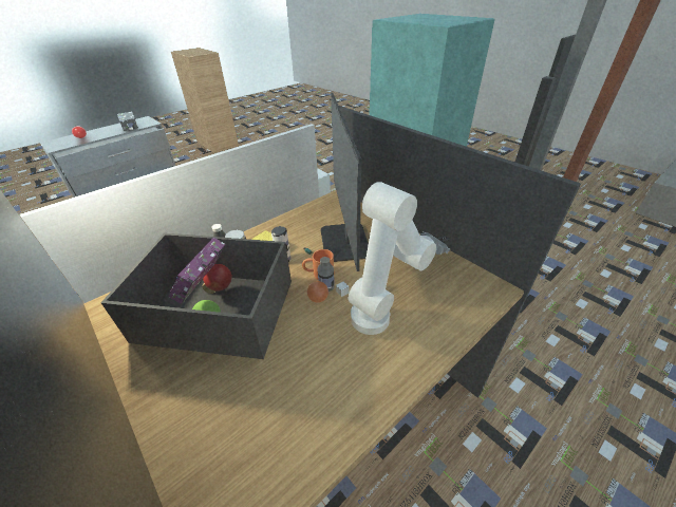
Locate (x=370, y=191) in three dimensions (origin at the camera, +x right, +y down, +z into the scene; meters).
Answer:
(0.075, -0.143, 0.790)

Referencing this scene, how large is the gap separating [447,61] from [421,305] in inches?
53.25

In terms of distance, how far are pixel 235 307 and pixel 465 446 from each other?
106.3cm

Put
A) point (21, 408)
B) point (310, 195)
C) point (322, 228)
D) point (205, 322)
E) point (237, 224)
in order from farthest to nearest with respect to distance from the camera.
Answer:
point (310, 195) > point (237, 224) > point (322, 228) > point (205, 322) > point (21, 408)

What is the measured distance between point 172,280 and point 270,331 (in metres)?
0.423

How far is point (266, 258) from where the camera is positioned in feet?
3.549

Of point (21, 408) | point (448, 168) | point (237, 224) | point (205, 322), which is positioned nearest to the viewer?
point (21, 408)

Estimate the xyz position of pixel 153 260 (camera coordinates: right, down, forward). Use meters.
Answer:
(-0.560, 0.021, 1.037)

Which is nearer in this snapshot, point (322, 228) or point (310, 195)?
point (322, 228)

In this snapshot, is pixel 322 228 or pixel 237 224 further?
pixel 237 224

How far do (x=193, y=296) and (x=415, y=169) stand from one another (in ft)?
2.842

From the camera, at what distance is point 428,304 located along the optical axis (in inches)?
41.50

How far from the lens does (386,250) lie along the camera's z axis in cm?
83.3

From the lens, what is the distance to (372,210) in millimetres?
790

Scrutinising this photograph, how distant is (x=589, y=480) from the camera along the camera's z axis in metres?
1.259

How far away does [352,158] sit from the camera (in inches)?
34.65

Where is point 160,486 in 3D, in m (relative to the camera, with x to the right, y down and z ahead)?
(-0.363, 0.475, 0.697)

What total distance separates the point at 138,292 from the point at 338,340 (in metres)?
0.592

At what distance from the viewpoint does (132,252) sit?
51.14 inches

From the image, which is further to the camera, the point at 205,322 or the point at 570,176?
the point at 570,176

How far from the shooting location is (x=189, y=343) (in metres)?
0.924

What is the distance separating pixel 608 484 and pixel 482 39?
2.088 meters

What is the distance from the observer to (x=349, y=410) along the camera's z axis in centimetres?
80.7
